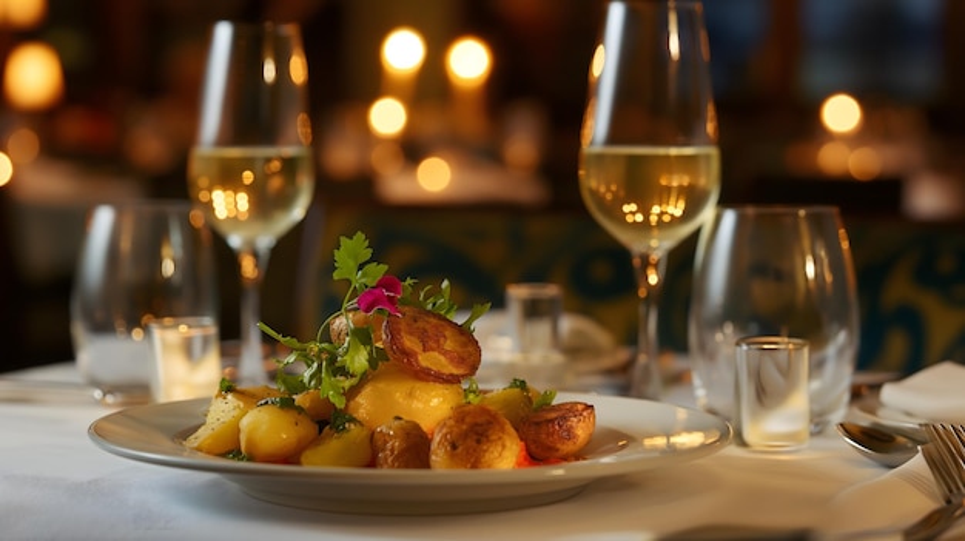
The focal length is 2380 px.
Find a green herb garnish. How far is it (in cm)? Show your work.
Position in the image: (358, 338)
Opposite edges: (284, 390), (413, 279)
Span in the image = √((413 − 284)² + (390 − 279)²) = 170 px
True span ≈ 7.3 cm
Depth = focal length × true span ÷ span in the image = 2380 × 7.3 ÷ 170 = 102.2 cm
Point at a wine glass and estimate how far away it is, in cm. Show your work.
Position in the image: (253, 154)
Opposite edges: (247, 383), (256, 25)
Span in the image = √((256 − 247)² + (383 − 25)²) = 358 px
True span ≈ 21.0 cm
Depth = focal length × true span ÷ span in the image = 2380 × 21.0 ÷ 358 = 139.6 cm
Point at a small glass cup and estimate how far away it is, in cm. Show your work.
Position in the image: (136, 290)
Opposite edges: (96, 396), (171, 201)
Span in the image = √((171 − 96)² + (396 − 201)²) = 209 px
True span ≈ 11.6 cm
Depth = focal length × true span ÷ span in the image = 2380 × 11.6 ÷ 209 = 132.1 cm
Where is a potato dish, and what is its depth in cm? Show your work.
Position in the image: (392, 393)
Opposite edges: (222, 384), (592, 406)
Span in the image = √((592 − 222)² + (406 − 384)²) = 371 px
True span ≈ 15.5 cm
Depth = focal length × true span ÷ span in the image = 2380 × 15.5 ÷ 371 = 99.4 cm
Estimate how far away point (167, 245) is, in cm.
133.1
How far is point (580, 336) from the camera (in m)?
1.423
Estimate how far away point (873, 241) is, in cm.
176.0
